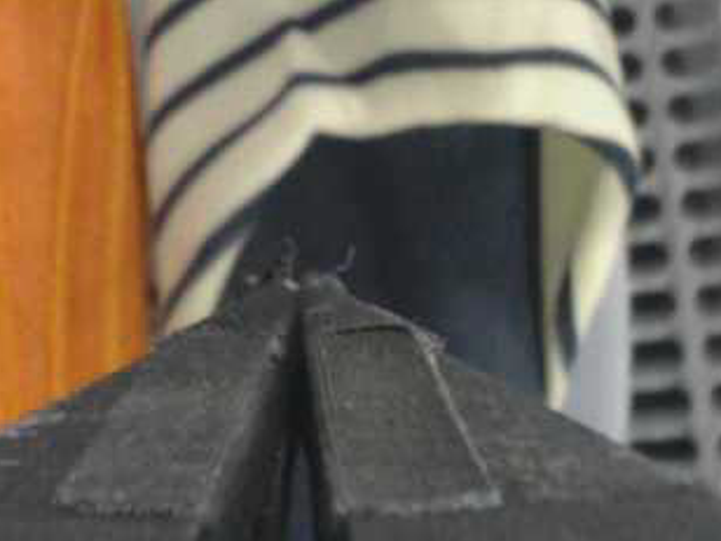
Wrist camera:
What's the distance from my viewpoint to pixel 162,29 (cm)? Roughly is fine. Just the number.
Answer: 33
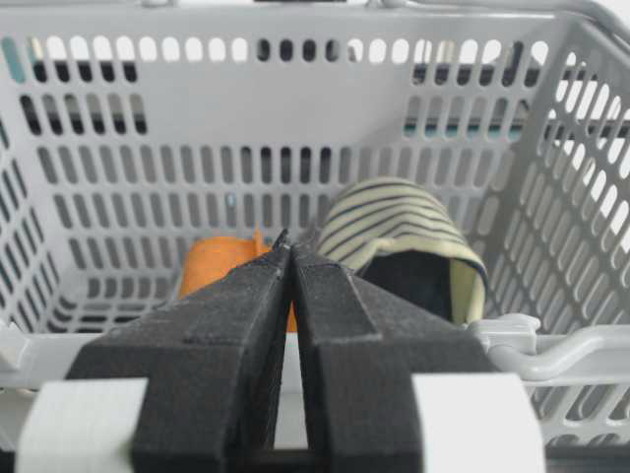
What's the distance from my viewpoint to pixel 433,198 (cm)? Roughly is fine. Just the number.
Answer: 48
